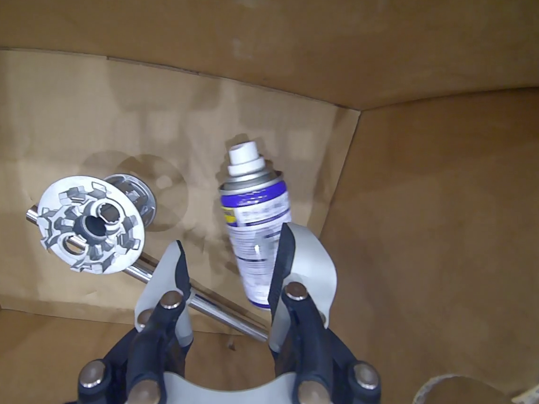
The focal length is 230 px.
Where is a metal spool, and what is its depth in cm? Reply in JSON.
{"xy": [89, 224], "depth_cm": 13.3}
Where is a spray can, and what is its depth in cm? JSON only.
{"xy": [253, 204], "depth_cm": 14.1}
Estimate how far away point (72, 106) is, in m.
0.14
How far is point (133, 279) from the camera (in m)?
0.20
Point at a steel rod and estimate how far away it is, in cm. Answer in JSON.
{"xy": [218, 307], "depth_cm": 20.9}
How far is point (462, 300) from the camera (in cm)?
8.5
